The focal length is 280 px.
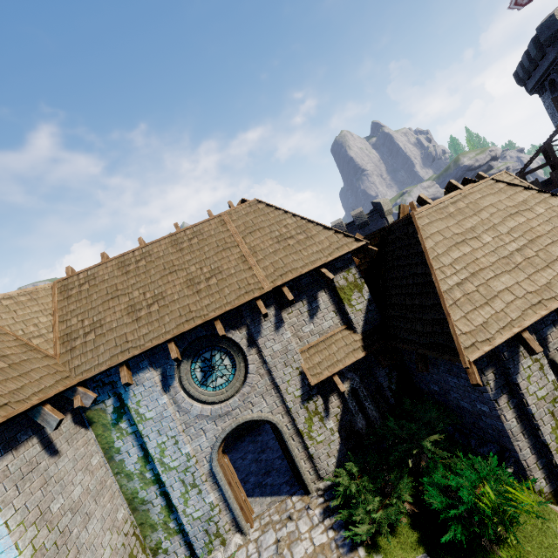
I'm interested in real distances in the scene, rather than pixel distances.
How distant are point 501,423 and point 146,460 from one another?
8927 mm

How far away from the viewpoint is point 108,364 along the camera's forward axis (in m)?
7.25

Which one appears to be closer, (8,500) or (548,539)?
(8,500)

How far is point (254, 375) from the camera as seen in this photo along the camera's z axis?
817 cm

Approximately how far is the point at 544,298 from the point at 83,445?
37.7 ft

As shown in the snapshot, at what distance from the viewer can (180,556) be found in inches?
299

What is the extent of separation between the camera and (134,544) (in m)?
7.12

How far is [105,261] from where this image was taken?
9.27m

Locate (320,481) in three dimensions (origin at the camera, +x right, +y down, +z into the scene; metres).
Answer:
(1.22, 5.99, 8.24)

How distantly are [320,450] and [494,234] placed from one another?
771cm

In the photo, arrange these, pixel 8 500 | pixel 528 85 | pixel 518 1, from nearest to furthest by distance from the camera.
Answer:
pixel 8 500
pixel 518 1
pixel 528 85

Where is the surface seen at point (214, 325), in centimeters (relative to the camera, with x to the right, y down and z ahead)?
(-190, 136, 814)

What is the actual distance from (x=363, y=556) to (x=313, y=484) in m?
2.26

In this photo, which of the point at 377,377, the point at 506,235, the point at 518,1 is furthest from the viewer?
the point at 518,1

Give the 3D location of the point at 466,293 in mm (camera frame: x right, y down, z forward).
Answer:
(4369, 335, 6488)

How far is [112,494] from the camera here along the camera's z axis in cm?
715

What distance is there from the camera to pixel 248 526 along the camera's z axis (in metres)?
7.88

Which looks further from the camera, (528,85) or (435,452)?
(528,85)

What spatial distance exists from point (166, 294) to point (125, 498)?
5.54m

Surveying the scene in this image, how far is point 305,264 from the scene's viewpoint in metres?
8.47

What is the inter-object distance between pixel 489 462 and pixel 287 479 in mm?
5876

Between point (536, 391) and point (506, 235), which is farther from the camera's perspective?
point (506, 235)

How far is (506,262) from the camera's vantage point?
270 inches
